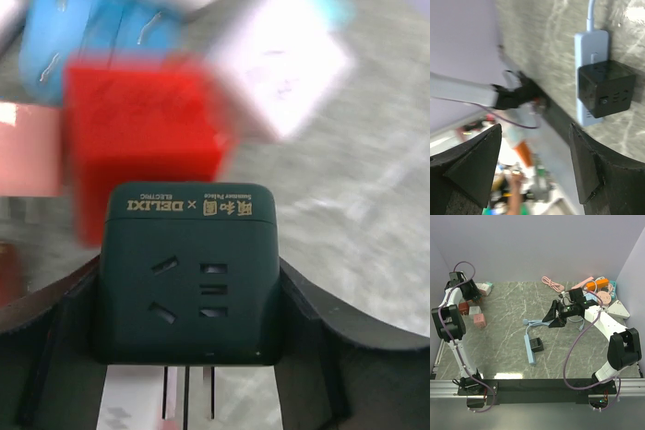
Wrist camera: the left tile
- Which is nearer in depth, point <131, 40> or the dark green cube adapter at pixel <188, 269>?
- The dark green cube adapter at pixel <188, 269>.
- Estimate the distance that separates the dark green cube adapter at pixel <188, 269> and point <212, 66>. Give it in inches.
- 3.9 inches.
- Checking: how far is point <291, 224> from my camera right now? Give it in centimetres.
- 26.1 centimetres.
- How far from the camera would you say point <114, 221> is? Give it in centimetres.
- 11.3 centimetres.
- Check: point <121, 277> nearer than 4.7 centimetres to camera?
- No.
